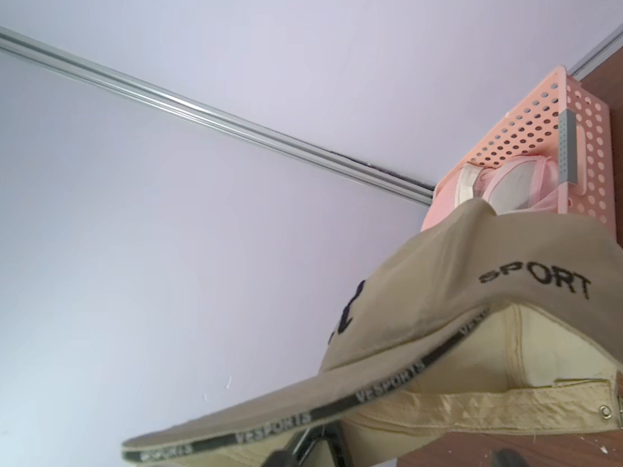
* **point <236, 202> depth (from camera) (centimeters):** 77.1
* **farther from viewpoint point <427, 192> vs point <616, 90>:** point <427, 192>
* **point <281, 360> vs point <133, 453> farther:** point <281, 360>
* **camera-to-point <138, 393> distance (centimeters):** 67.7
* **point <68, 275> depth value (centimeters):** 69.5
